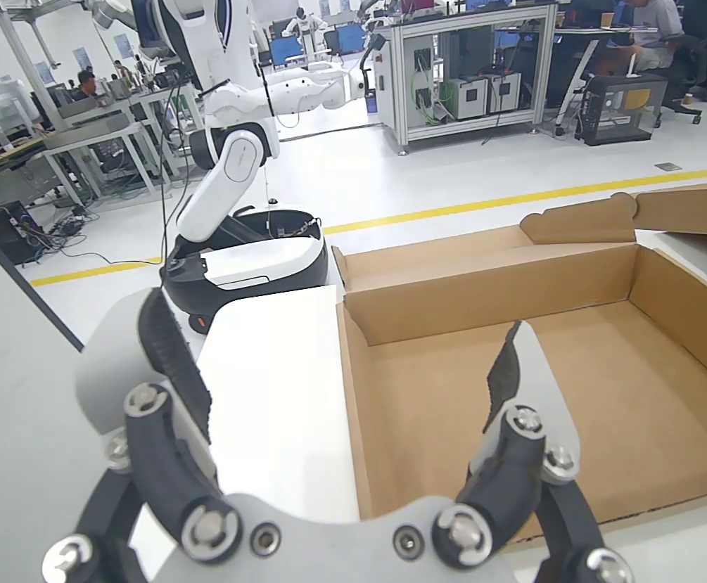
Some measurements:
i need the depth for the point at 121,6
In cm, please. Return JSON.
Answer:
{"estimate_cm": 237.7}
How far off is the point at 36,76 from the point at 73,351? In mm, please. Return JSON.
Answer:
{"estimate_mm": 4131}
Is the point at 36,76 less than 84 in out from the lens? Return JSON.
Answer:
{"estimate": false}
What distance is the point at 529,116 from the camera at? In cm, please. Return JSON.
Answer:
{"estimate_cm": 289.9}
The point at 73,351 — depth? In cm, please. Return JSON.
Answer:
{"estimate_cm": 47.5}
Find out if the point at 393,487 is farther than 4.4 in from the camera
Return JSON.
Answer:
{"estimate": true}
